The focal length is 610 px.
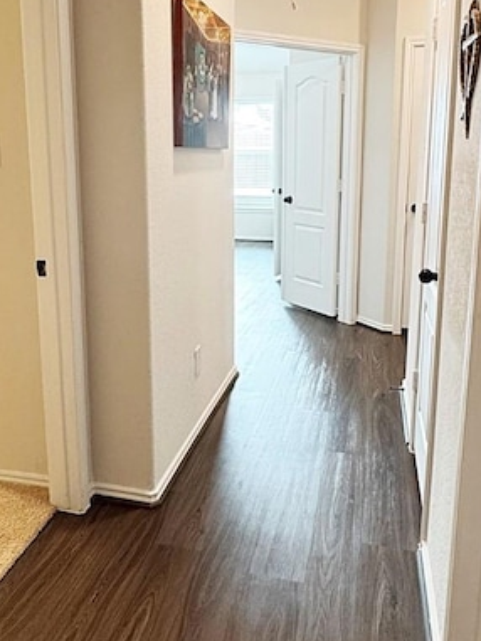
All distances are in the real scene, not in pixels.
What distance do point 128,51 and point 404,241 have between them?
109 inches

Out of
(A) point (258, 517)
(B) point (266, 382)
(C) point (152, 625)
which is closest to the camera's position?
(C) point (152, 625)

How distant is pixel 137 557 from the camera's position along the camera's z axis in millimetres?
2113

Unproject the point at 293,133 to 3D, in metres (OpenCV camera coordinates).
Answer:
(0.43, -1.56, 4.84)

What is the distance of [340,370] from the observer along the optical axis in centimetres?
371

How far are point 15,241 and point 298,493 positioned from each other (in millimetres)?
1456

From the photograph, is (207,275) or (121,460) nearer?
(121,460)

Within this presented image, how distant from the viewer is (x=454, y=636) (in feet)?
4.92

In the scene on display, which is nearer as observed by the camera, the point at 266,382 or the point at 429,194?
the point at 429,194

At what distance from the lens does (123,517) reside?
91.5 inches

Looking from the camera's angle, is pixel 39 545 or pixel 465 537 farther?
pixel 39 545

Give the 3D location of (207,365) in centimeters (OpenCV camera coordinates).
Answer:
(-16, 20, 300)

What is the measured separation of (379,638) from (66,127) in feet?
5.85

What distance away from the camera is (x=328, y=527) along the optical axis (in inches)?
89.6

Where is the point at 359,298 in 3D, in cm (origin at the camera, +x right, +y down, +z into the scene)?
(87, -20, 454)

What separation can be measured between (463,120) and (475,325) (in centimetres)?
62

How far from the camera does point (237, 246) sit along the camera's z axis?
810 centimetres

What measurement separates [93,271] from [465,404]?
134 cm

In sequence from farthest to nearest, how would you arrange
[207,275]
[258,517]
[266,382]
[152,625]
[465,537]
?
[266,382]
[207,275]
[258,517]
[152,625]
[465,537]

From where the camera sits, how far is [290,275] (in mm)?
5092

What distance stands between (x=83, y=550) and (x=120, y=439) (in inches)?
15.2

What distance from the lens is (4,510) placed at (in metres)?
2.33

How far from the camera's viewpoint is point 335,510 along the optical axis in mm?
2371
